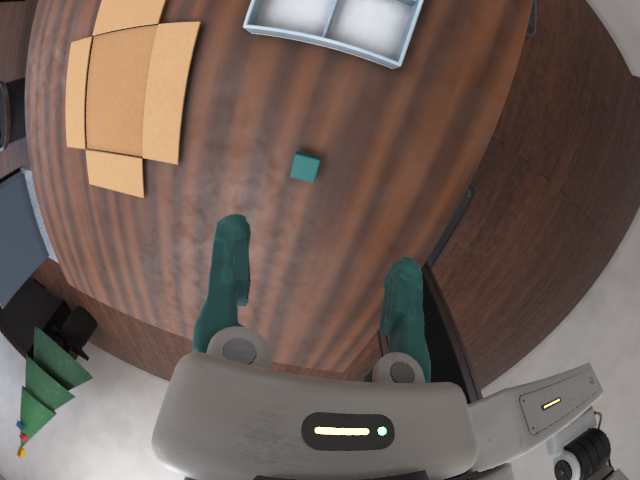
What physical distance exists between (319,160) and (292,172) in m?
0.029

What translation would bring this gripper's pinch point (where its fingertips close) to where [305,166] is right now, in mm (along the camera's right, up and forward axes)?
(-15, 78, 106)

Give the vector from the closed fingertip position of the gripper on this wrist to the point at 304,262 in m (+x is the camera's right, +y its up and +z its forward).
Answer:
(-0.021, -0.022, 0.189)

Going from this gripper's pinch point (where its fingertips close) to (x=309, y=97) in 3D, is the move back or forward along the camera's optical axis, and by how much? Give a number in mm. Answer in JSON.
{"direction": "forward", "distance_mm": 80}

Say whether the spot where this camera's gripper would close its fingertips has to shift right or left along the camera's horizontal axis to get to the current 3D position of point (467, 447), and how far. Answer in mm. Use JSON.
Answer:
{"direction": "right", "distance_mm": 33}

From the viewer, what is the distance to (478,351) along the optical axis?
1.872 metres

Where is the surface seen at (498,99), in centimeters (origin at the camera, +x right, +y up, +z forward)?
(19.6, 15.4, 18.4)

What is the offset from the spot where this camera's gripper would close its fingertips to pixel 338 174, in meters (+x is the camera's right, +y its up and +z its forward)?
(0.018, 0.075, 0.123)

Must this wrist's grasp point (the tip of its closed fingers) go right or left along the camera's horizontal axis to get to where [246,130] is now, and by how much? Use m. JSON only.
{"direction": "left", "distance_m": 0.075}

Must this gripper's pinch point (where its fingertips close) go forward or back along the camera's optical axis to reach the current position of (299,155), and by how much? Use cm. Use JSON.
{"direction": "forward", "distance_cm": 10.0}

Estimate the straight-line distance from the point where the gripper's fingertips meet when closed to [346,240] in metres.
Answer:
0.171

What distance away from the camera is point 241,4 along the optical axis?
14.5 cm

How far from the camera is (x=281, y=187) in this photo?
255 mm

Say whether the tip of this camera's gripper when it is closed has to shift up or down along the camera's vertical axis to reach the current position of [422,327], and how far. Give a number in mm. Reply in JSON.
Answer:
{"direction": "down", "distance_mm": 29}

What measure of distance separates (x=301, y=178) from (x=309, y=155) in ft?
0.080

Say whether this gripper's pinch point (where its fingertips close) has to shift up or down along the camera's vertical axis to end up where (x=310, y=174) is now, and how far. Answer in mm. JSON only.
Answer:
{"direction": "up", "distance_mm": 71}

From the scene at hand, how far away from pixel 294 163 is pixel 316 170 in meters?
0.023

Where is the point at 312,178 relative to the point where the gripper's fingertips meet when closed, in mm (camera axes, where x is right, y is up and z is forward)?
(-8, 68, 113)

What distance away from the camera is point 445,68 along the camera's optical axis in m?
0.176

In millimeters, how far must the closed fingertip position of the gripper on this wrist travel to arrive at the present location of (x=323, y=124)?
152
